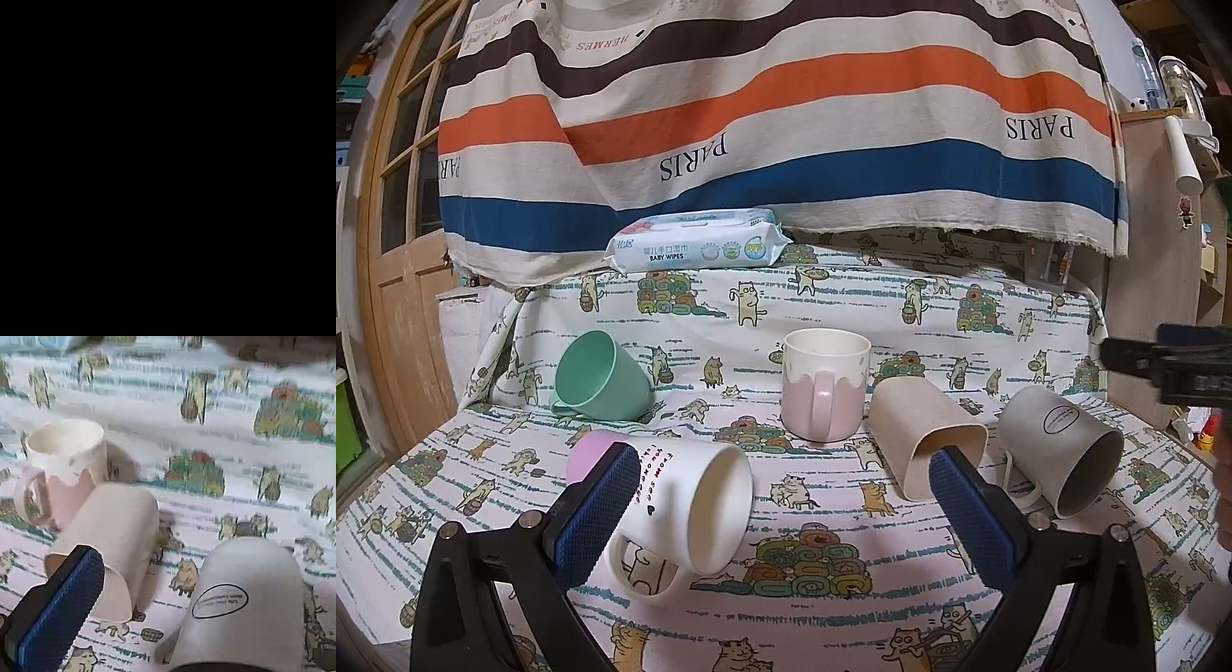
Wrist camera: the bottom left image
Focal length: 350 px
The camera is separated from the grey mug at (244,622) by 18.0 cm.
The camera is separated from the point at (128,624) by 27.3 cm.
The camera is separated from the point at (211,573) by 22.8 cm.
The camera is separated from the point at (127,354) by 38.3 cm.
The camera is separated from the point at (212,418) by 36.0 cm.
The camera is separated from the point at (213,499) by 41.2 cm.
